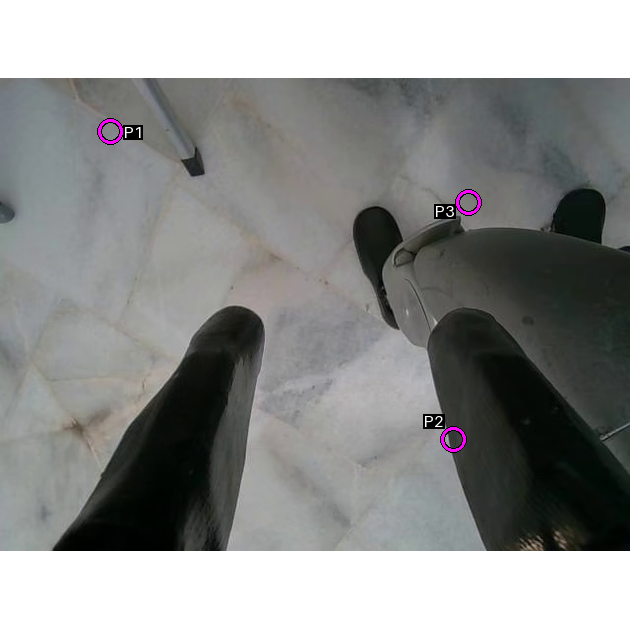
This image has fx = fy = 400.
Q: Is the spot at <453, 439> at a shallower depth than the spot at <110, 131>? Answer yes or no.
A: Yes
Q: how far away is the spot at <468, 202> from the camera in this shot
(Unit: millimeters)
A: 579
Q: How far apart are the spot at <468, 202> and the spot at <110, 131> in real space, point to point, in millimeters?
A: 535
